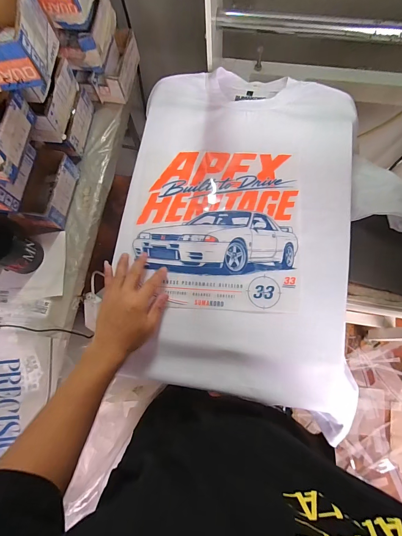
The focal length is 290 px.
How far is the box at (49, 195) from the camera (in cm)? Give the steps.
Edge pixels: (64, 153), (30, 233)
Real span: about 19.7 cm
Span in pixels = sqrt((64 - 30)^2 + (233 - 153)^2) = 87 px
Distance from the camera = focal length * real span / span in pixels = 290 * 19.7 / 87 = 65.7 cm
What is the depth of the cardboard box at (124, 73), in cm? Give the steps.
Edge pixels: (128, 29), (105, 103)
Real span: about 19.5 cm
Span in pixels = sqrt((128 - 105)^2 + (103 - 29)^2) = 77 px
Distance from the camera = focal length * real span / span in pixels = 290 * 19.5 / 77 = 73.4 cm
